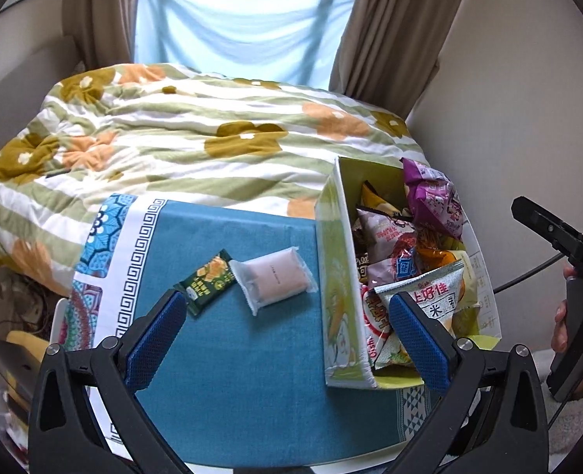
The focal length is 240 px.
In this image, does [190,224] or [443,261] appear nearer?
[443,261]

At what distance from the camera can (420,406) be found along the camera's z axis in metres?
0.280

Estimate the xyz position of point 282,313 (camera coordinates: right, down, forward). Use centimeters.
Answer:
(-1.3, 11.0, 33.6)

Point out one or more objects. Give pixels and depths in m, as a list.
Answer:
- dark green wrapper (207, 279): 0.328 m
- yellow-green cardboard box (334, 266): 0.301 m

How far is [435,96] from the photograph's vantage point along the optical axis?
101.0 centimetres

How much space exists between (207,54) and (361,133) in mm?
1042

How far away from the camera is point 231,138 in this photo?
0.755m

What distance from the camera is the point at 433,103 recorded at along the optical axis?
104.4cm

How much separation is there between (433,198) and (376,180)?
0.110 meters

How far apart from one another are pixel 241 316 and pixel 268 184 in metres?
0.442

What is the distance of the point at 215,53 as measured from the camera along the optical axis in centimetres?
107.0

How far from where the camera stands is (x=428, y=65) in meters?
0.962

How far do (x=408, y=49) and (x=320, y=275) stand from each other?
4.637 feet

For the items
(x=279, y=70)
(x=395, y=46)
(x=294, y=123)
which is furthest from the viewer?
(x=279, y=70)

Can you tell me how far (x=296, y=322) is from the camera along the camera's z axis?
33.3cm

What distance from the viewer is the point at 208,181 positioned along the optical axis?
2.104 ft

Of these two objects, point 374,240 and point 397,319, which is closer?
point 397,319

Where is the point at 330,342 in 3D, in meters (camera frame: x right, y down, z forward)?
(0.050, 0.135, 0.284)
